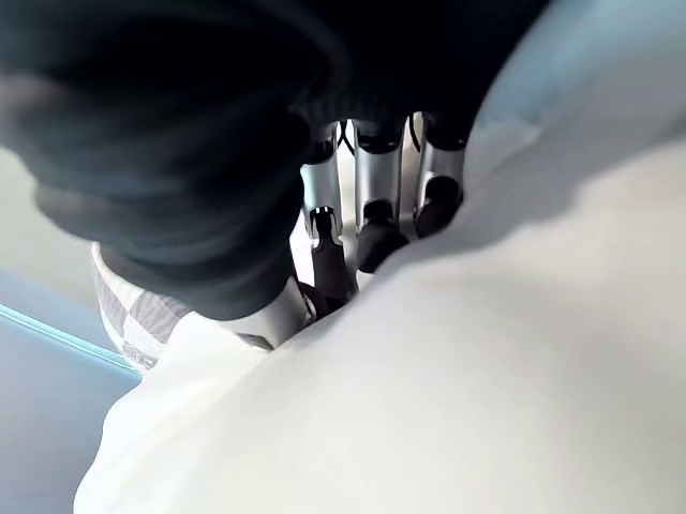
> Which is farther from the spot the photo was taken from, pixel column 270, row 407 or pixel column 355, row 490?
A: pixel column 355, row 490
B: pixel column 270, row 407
B: pixel column 270, row 407
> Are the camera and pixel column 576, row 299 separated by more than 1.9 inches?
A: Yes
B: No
A: Yes
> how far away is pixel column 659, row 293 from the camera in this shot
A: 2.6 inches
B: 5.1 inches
A: 2.6 inches
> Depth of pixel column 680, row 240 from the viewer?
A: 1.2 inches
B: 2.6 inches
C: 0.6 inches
B: 2.6 inches
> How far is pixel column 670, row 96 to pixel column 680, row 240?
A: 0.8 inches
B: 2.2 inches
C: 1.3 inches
C: 1.3 inches
